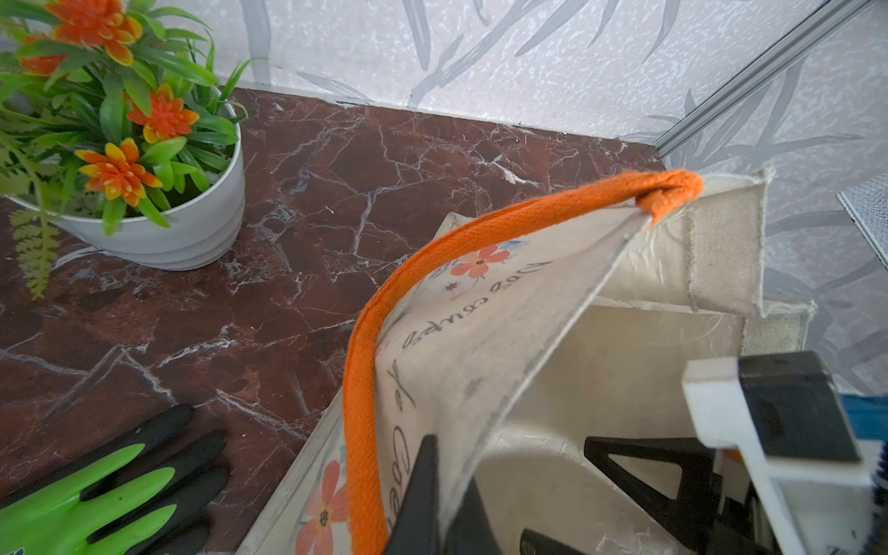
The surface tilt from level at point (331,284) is 0°.
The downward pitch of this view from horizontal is 59°.
